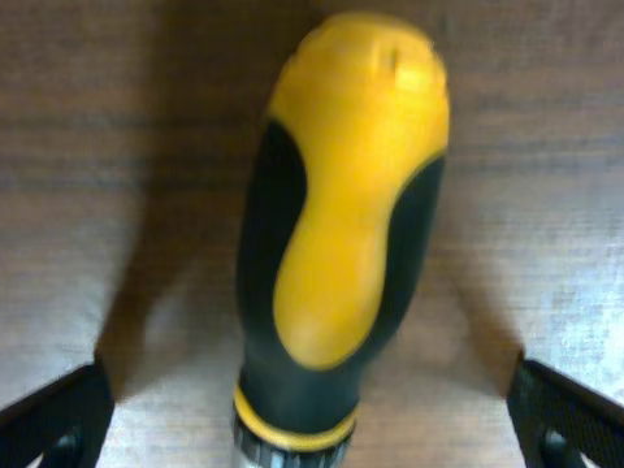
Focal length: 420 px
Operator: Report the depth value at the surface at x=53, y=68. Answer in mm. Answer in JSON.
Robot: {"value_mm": 78}
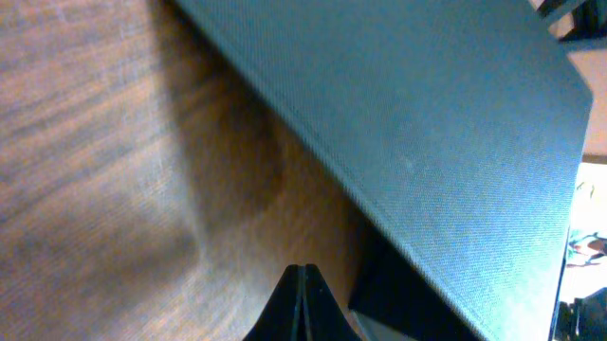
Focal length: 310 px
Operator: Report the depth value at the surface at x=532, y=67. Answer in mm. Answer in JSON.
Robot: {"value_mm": 161}
